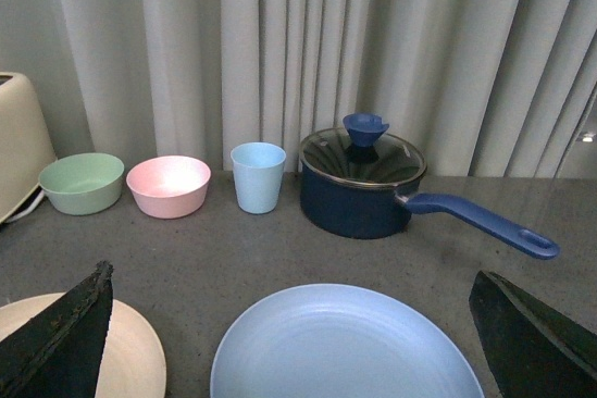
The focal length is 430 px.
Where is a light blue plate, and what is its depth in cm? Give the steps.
Location: (325, 362)
Opposite edges: (213, 362), (467, 362)
Size in the image = 467 - 213 = 254 px
Physical size ≈ 22.2 cm
Distance from the camera = focal length × physical size / size in the image = 430 × 22.2 / 254 = 37.6 cm
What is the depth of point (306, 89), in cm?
64.9
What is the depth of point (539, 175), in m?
0.731
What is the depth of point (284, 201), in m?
0.648
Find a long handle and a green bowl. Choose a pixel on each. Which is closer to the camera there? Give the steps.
Long handle: pixel (538, 246), depth ≈ 41.5 cm
Green bowl: pixel (86, 194), depth ≈ 58.9 cm
Depths: 41.5 < 58.9
Closer: long handle
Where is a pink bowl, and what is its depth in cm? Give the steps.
Location: (169, 185)
Opposite edges: (129, 187), (207, 187)
Size in the image = 207 - 129 = 78 px
Physical size ≈ 11.0 cm
Distance from the camera = focal length × physical size / size in the image = 430 × 11.0 / 78 = 60.6 cm
